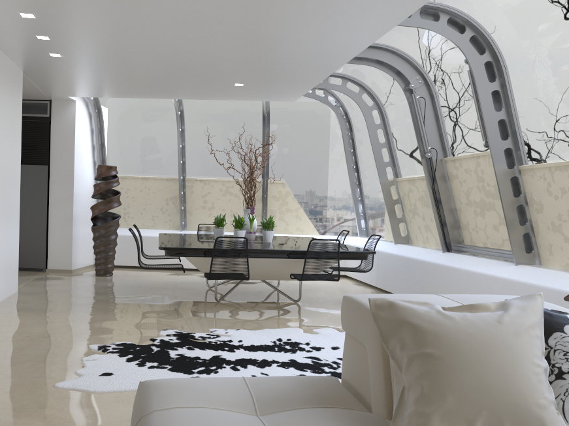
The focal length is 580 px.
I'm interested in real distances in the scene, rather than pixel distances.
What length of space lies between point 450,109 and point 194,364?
14.7 feet

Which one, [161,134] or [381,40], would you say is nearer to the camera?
[381,40]

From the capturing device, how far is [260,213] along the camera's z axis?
10.9 meters

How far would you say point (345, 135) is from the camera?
10276 millimetres

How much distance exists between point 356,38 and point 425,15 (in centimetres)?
75

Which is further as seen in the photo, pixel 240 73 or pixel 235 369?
pixel 240 73

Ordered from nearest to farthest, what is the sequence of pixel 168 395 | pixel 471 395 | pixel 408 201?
pixel 471 395 < pixel 168 395 < pixel 408 201

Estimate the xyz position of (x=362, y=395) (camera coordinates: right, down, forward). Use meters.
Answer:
(0.32, 0.75, 2.39)

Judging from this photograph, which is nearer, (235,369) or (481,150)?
(235,369)

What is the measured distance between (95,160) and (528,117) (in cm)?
760

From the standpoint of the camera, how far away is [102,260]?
30.6 feet

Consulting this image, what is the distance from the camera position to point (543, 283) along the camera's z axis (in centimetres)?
519

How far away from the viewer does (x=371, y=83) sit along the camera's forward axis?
860cm

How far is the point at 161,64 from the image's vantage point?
6970mm

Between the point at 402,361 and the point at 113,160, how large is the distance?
31.6 ft

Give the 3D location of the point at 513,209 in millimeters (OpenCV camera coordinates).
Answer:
(2317, -32, 5960)

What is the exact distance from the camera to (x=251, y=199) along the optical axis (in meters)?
8.02

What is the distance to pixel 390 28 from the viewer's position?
535cm

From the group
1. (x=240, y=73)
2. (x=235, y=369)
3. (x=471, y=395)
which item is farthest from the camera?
(x=240, y=73)

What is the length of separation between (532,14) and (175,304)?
4885 millimetres

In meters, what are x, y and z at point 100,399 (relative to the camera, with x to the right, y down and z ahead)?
(-1.14, 1.16, 3.54)

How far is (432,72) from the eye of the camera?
23.3 feet

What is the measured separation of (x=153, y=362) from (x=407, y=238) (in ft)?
18.2
